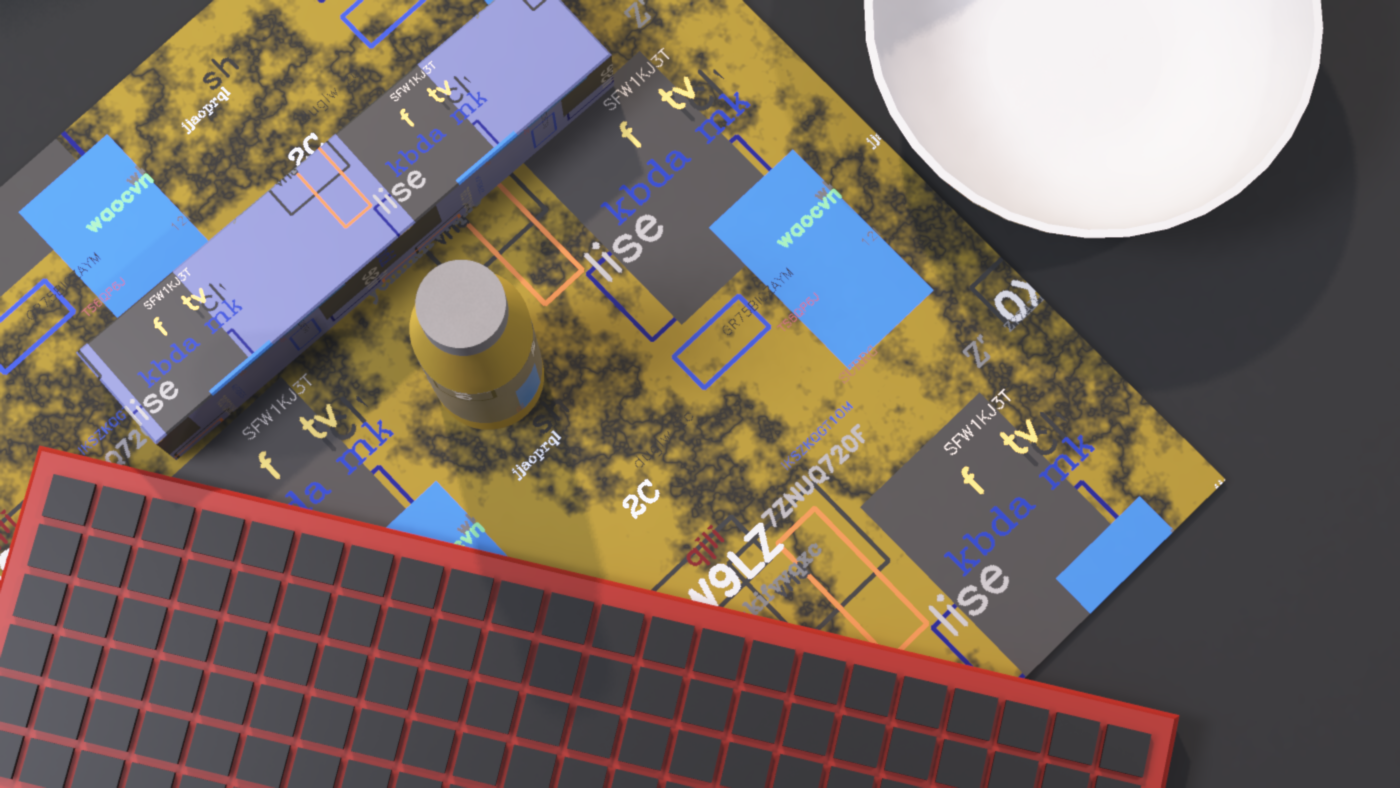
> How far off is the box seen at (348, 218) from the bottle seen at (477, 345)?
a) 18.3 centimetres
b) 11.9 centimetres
b
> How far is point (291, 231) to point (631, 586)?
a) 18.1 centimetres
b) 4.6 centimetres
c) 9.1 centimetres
a
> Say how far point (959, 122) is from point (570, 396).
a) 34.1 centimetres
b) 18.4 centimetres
b
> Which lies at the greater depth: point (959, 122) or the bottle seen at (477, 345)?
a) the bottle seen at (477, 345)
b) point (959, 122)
b
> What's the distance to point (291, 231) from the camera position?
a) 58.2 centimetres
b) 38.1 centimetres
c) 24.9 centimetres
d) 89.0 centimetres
d
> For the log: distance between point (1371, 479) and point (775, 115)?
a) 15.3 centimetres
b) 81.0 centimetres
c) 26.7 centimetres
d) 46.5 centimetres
c
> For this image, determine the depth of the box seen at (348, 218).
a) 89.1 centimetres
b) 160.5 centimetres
a
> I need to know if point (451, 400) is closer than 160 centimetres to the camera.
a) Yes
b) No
a
